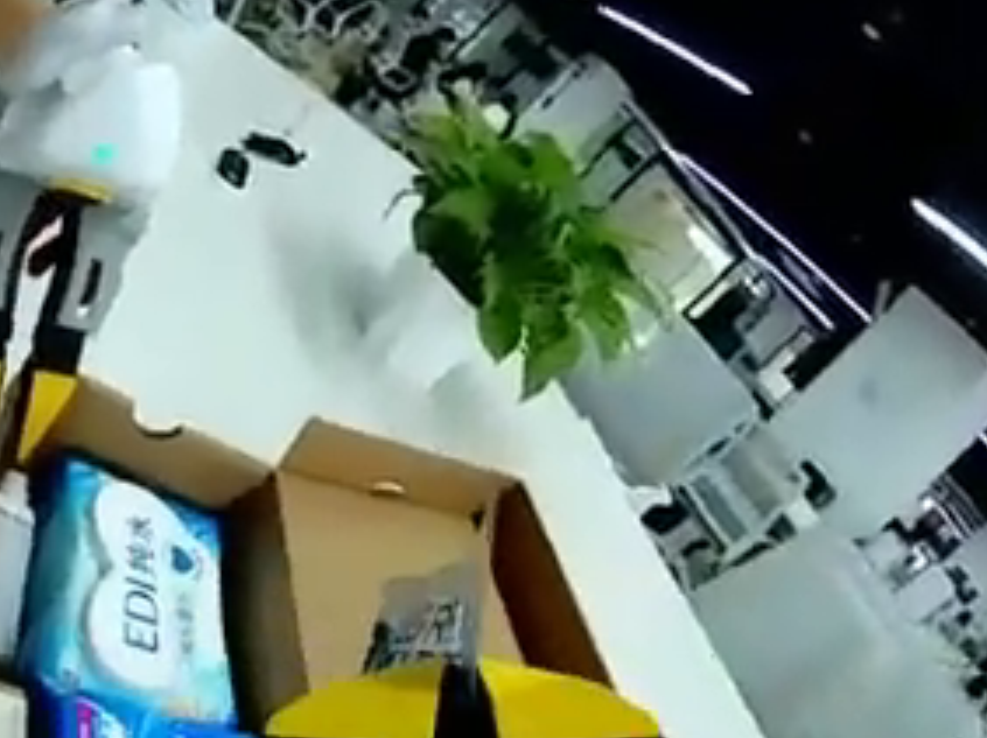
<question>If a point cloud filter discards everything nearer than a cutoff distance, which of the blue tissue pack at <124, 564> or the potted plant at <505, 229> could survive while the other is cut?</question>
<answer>the potted plant</answer>
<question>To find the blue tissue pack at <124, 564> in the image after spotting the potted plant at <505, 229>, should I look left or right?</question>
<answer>left</answer>
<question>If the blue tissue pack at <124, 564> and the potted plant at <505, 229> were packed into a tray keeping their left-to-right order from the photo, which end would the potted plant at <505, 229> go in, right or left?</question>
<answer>right</answer>
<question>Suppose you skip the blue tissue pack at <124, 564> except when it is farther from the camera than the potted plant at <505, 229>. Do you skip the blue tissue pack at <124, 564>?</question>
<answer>yes</answer>
